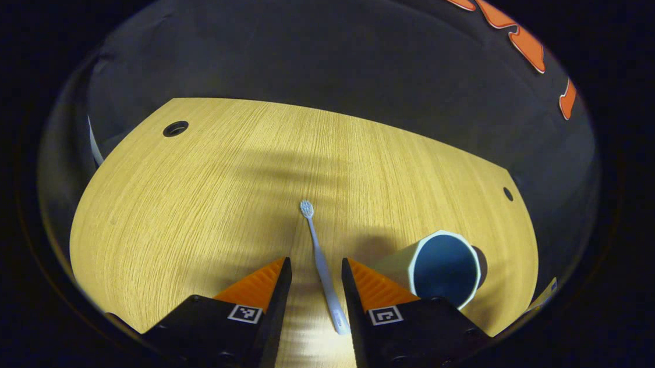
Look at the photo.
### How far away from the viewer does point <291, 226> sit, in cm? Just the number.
20.8

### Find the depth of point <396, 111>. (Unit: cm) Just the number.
37.5

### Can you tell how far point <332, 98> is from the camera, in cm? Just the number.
36.5

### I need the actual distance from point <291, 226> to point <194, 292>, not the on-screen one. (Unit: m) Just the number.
0.149

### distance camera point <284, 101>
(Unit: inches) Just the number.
14.8

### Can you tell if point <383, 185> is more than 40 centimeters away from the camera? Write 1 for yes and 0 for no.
0

